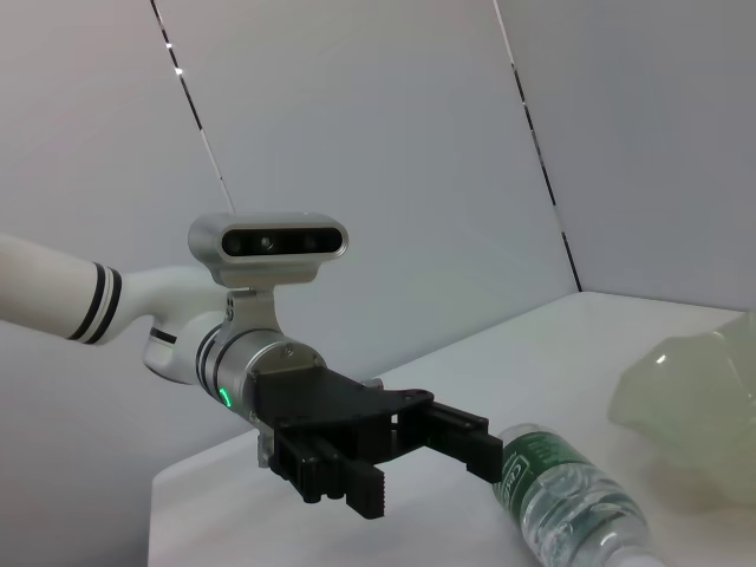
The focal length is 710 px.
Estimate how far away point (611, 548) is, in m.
0.362
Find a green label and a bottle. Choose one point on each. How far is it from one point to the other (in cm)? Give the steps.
Green label: at (534, 454), depth ≈ 42.6 cm
Bottle: at (575, 516), depth ≈ 38.5 cm
Gap across the image ≈ 2.7 cm
Depth gap = 42.6 - 38.5 = 4.1 cm
Total distance = sqrt(gap across the image^2 + depth gap^2) = sqrt(2.7^2 + 4.1^2) = 4.9 cm
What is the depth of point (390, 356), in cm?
93.4
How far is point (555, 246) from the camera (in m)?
0.981
